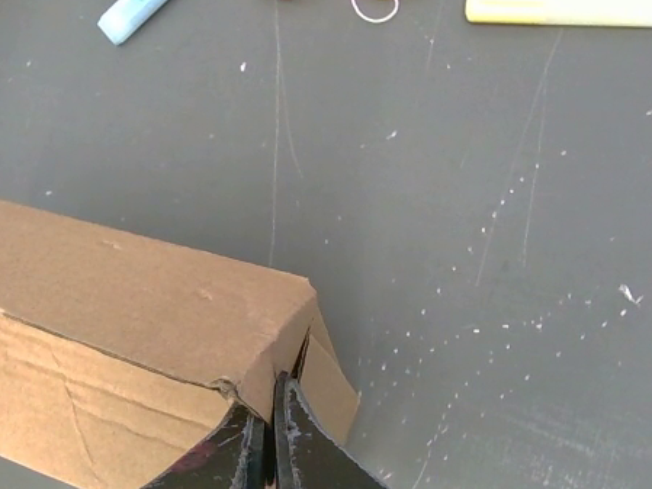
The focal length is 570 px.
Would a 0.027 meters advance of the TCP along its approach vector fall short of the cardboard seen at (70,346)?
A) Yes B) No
B) No

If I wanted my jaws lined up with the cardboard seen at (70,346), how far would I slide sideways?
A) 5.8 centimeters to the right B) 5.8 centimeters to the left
B) 5.8 centimeters to the left

